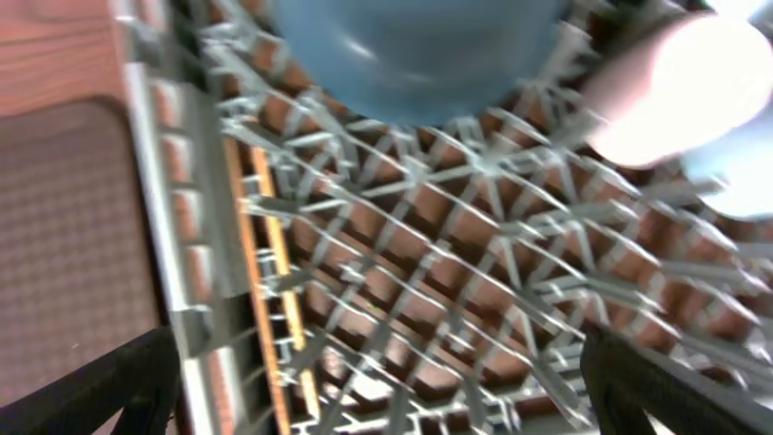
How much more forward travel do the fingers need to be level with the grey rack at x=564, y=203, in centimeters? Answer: 20 centimeters
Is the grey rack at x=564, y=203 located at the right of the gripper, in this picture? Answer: Yes
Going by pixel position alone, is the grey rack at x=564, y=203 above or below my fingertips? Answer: Above
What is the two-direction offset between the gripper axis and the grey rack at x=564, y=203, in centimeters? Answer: 14 centimeters right, 4 centimeters down
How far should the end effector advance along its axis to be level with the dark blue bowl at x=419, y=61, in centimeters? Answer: 17 centimeters
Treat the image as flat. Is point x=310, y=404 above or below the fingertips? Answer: Below
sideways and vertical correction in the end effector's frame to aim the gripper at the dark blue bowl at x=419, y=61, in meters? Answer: 0.02 meters right, 0.06 meters up
